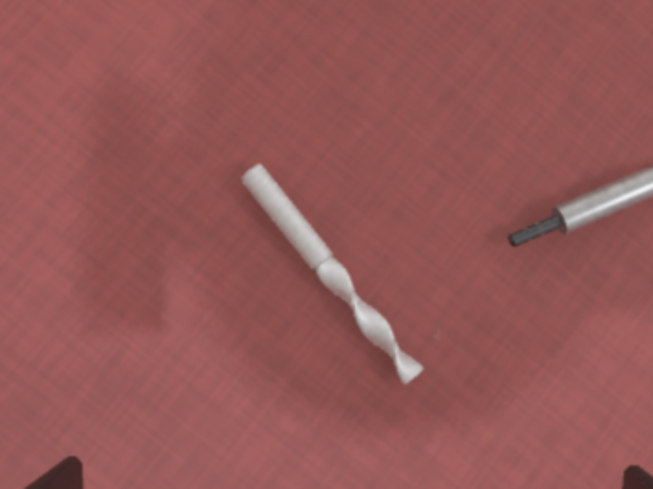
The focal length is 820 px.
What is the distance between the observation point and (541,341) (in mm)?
205

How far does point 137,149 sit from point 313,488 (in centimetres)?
9.3

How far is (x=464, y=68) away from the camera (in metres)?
0.210

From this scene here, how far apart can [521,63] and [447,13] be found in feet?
0.076

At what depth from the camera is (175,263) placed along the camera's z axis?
0.201m

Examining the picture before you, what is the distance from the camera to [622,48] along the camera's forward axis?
0.214 m

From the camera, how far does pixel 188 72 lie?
0.205 metres

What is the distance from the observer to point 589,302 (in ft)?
0.678

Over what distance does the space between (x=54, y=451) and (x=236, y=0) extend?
0.389 ft

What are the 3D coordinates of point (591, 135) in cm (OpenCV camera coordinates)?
(7.0, -2.9, 21.1)

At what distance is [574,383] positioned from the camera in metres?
0.205

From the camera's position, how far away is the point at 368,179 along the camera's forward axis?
8.11 inches

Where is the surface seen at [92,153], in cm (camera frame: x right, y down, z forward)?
(-5.7, -2.2, 20.2)

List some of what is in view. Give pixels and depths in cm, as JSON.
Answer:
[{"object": "plug", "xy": [600, 203], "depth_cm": 20.2}]
